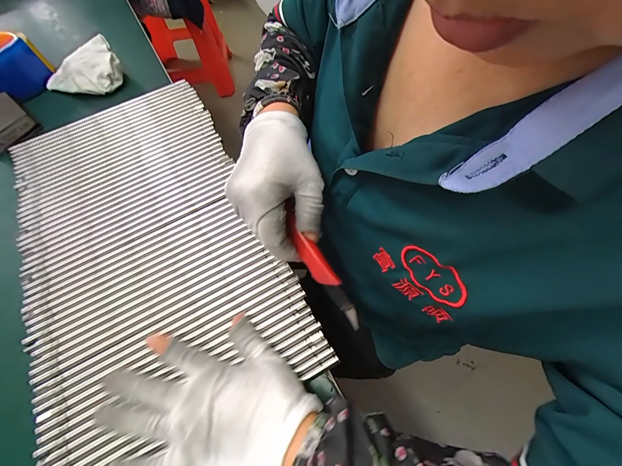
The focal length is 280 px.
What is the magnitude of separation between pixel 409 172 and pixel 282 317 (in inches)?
6.87

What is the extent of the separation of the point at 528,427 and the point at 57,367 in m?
1.003

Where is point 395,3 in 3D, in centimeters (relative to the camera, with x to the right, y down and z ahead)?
(4.8, -13.0, 15.6)

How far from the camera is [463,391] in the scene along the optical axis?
34.07 inches

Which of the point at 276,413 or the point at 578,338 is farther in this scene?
the point at 276,413

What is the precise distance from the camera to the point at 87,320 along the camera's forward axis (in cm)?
26.5

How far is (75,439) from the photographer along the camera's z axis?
0.224m

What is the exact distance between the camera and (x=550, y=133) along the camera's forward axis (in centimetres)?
10.6

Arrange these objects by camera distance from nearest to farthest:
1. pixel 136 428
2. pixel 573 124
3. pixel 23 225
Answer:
1. pixel 573 124
2. pixel 136 428
3. pixel 23 225

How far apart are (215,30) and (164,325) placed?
156.0 cm

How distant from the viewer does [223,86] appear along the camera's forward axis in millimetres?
1403

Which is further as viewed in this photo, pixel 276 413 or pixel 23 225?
pixel 23 225

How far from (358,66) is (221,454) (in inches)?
10.50

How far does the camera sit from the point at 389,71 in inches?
6.90

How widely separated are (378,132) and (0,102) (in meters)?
0.541

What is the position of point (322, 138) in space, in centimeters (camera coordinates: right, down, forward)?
(1.0, -8.4, 24.5)

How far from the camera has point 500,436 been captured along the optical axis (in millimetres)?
736

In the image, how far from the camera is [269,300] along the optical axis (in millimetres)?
265

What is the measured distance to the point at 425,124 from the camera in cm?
16.0

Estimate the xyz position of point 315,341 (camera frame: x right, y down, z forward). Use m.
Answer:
(0.004, 0.097, 0.247)

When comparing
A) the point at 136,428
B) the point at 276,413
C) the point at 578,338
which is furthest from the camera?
the point at 136,428

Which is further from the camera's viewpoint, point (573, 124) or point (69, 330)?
point (69, 330)

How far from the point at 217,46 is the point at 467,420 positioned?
182.5 cm
